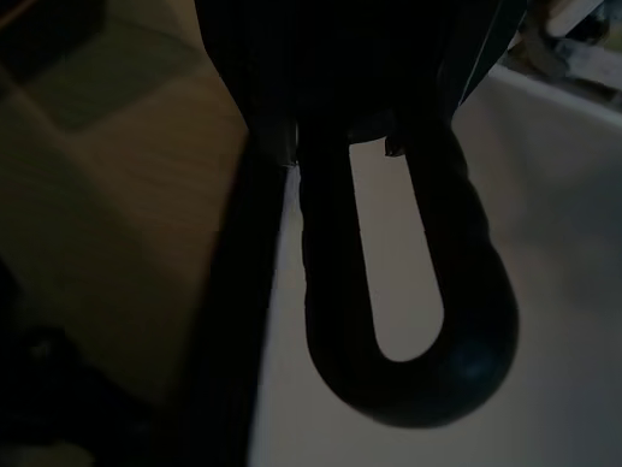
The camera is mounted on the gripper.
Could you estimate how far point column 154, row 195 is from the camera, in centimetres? About 84.5 centimetres
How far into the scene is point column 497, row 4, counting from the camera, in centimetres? About 6.3 centimetres
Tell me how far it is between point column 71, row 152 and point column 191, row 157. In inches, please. About 8.5 inches
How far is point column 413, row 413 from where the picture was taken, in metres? About 0.061 metres
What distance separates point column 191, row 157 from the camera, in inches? About 31.6 inches
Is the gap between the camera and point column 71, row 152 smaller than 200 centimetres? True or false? True
